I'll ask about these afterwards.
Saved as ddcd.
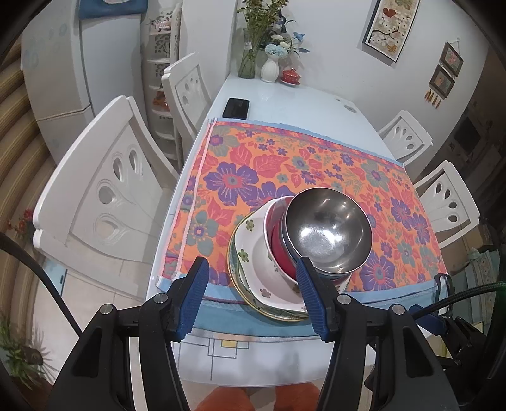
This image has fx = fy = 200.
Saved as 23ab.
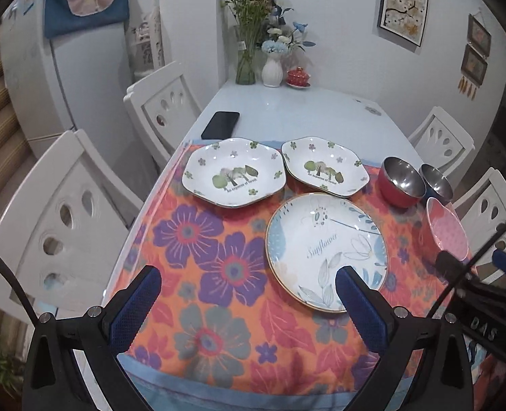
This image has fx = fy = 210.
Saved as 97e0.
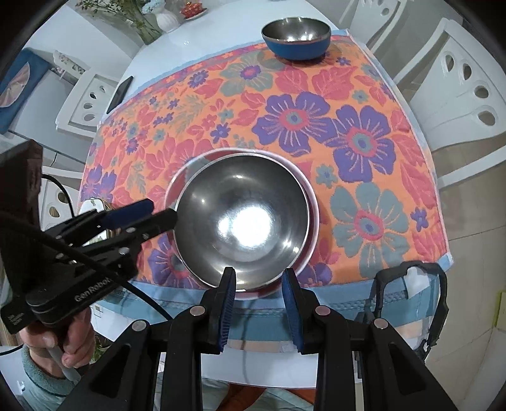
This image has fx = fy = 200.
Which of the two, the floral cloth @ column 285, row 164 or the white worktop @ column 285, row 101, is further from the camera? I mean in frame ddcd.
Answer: The white worktop is further away.
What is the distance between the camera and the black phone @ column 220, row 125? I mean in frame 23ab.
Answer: That's 54.5 centimetres.
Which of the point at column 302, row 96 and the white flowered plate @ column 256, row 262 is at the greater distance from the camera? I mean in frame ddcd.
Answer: The point at column 302, row 96.
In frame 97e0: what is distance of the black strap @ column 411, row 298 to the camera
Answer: The camera is 16.2 centimetres from the black strap @ column 411, row 298.
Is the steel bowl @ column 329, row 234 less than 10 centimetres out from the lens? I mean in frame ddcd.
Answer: no
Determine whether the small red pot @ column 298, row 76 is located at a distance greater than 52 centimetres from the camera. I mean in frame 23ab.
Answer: yes
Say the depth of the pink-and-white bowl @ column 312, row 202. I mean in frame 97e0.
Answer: Looks like 15.0 centimetres.
